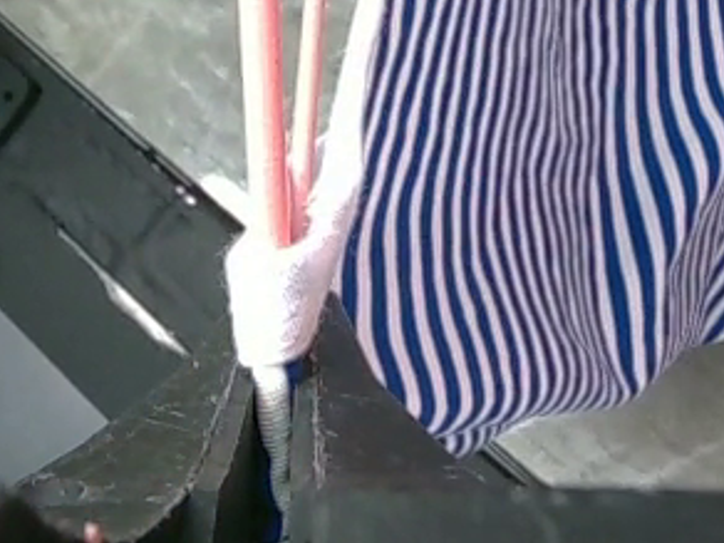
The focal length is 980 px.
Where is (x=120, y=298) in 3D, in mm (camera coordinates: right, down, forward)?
(-127, 14, 510)

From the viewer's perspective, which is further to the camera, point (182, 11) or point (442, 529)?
point (182, 11)

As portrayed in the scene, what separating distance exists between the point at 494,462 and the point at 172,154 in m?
0.23

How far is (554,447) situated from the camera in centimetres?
44.4

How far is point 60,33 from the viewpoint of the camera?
1.769ft

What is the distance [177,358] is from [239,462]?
419mm

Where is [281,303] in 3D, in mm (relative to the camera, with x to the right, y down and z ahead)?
(-9, 3, 108)

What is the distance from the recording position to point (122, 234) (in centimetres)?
51.3

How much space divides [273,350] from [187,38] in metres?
0.43

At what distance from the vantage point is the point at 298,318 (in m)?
0.11

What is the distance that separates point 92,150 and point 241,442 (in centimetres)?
46.2

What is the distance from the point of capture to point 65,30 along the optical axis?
0.54 m

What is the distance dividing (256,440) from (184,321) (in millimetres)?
407

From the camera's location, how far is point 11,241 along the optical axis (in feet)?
1.75

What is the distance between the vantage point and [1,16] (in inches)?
21.81

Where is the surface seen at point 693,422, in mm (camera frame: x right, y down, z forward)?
(141, 64, 427)

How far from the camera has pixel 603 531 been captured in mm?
34

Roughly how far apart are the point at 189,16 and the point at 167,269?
0.14 m

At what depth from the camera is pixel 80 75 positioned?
1.749ft
